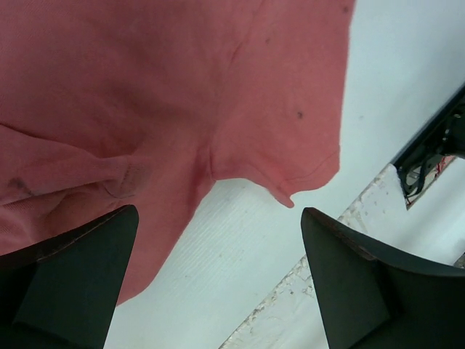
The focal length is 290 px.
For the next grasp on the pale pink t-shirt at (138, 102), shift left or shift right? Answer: Left
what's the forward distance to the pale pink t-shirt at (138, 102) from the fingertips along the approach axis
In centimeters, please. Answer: 5.7 centimeters
